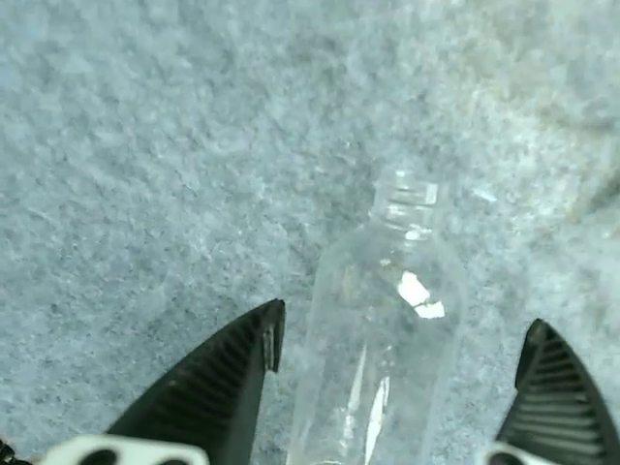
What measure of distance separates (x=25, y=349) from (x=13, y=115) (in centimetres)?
7.5

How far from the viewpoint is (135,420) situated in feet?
0.262

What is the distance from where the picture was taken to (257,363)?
10.3cm

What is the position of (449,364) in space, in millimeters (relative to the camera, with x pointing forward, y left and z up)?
(150, -44, -45)

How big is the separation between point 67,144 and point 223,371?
0.081 meters

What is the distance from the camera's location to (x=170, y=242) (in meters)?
0.135

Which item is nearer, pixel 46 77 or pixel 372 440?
pixel 46 77

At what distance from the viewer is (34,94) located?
121 millimetres

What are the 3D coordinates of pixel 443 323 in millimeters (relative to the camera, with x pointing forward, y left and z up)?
(146, -41, -30)

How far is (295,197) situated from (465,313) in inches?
2.68

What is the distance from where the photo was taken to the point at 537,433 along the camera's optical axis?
7.9cm

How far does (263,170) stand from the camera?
0.425 ft

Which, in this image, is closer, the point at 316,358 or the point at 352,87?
the point at 352,87

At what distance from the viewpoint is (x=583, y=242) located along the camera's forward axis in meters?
0.139

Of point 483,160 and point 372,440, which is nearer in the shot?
point 483,160

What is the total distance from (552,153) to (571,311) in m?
0.054

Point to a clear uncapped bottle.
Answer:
(383, 357)

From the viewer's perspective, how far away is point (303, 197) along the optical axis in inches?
5.21
